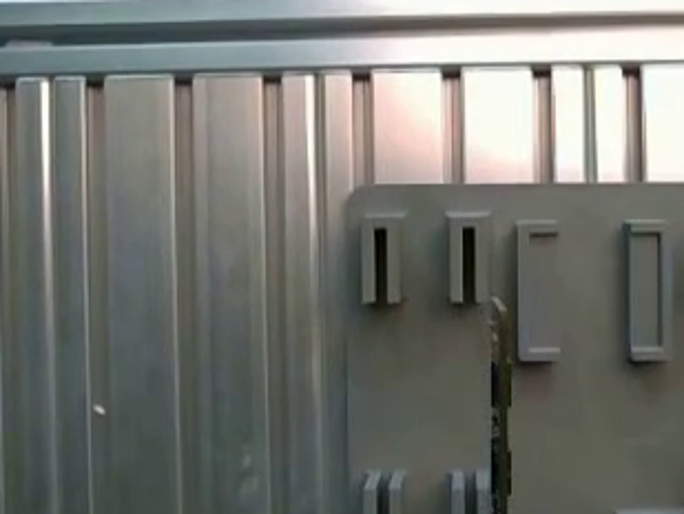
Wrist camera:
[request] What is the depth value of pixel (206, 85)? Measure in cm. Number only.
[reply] 39.3
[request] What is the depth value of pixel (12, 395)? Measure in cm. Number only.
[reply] 40.6
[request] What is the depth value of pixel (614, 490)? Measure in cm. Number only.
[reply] 37.0
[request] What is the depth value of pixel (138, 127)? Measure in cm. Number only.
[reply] 39.7
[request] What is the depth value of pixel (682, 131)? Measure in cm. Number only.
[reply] 36.9
